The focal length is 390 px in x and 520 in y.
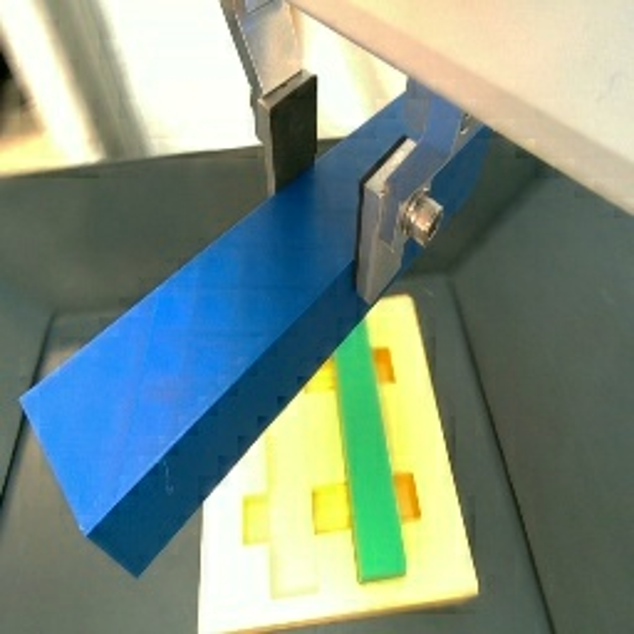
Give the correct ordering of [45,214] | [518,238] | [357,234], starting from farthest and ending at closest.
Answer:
[518,238] → [45,214] → [357,234]

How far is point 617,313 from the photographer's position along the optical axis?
361 millimetres

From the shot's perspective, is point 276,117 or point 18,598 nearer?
point 276,117

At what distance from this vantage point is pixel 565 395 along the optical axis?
1.235 ft

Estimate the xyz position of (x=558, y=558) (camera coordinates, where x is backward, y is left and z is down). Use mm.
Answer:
(-349, -227, 166)

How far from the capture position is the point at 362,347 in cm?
38.5

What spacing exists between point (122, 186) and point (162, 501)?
0.389 metres

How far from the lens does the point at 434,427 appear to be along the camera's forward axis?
37.6cm

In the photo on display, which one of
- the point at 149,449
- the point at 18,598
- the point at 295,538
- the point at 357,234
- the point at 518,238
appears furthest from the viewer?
the point at 518,238

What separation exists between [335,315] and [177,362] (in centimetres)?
5.2

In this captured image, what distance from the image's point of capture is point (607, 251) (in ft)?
1.251

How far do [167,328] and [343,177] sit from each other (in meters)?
0.077

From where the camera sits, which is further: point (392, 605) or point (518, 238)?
point (518, 238)

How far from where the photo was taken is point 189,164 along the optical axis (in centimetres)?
41.6

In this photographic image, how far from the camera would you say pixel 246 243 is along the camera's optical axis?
0.129 metres

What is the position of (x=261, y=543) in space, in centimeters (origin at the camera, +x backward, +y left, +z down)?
(-33.5, 4.2, 14.8)

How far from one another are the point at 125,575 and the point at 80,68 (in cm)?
40.5

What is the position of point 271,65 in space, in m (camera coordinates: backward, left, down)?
(-0.122, 0.012, -0.060)

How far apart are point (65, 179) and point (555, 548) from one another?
1.828 ft

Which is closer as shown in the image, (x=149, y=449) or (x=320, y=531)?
(x=149, y=449)

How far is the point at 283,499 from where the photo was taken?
35.3 centimetres

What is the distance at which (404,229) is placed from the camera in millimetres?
114

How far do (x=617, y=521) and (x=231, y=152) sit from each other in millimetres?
446
